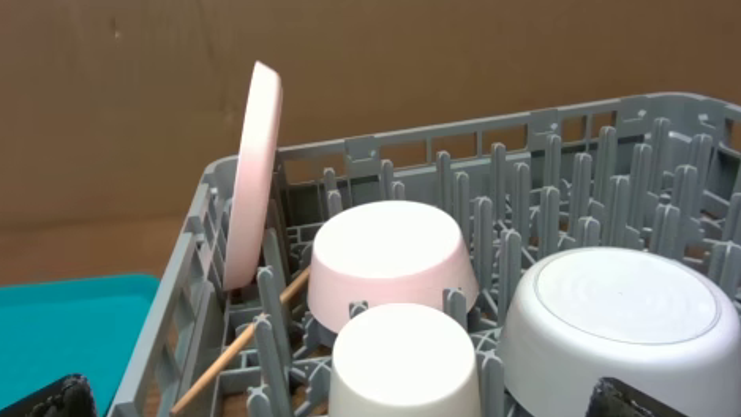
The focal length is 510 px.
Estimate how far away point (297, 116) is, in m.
0.595
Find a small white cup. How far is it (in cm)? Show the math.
Pixel: (403, 390)
Opposite edges: (331, 402), (479, 402)
Apparent size = 479 - 331 = 148 px
Physical size ≈ 5.7 cm
Depth = focal length × physical size / apparent size = 510 × 5.7 / 148 = 19.6 cm
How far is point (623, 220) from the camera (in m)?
0.425
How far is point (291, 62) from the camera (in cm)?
56.9
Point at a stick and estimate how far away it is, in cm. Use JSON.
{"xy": [299, 281], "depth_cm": 38.0}
